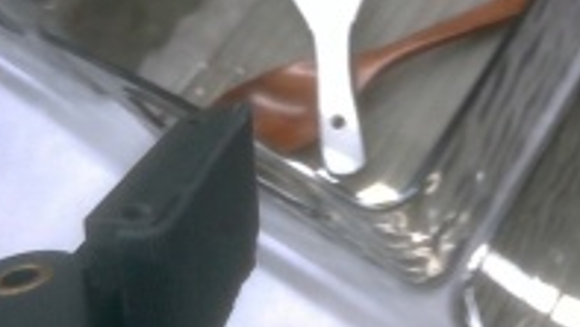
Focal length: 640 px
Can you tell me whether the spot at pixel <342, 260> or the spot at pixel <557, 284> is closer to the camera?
the spot at pixel <557, 284>

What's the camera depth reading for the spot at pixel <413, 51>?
~25.4 centimetres

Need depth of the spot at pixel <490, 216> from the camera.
~22.8 centimetres

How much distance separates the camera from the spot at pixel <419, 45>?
~25.4 centimetres

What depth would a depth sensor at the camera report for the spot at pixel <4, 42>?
~35.9 centimetres

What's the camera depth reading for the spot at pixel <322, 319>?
~23.2 centimetres

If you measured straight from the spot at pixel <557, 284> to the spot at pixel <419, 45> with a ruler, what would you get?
~10.7 centimetres

